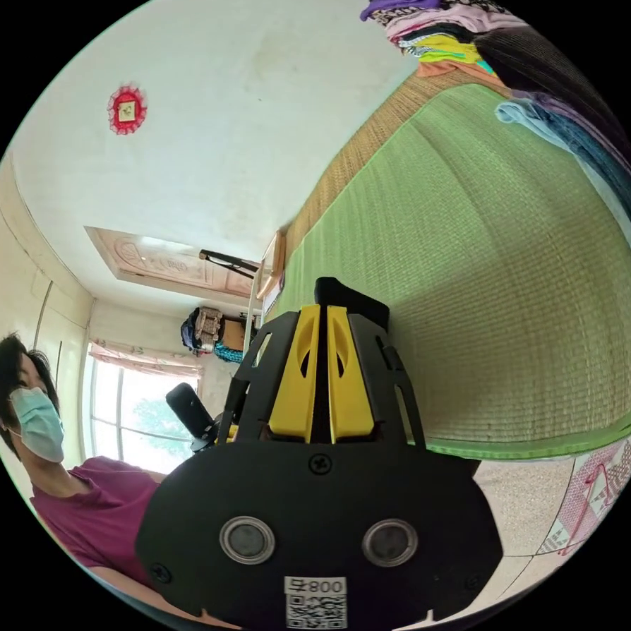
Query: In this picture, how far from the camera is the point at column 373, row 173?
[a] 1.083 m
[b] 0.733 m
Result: [b]
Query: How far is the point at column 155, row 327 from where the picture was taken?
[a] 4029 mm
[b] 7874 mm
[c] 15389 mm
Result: [a]
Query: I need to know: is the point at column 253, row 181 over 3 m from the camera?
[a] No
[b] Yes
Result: [a]
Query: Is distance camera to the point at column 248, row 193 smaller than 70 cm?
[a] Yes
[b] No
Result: [b]
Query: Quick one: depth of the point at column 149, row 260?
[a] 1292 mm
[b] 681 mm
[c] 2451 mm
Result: [c]
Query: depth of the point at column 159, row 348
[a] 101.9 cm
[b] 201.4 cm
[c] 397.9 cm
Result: [c]
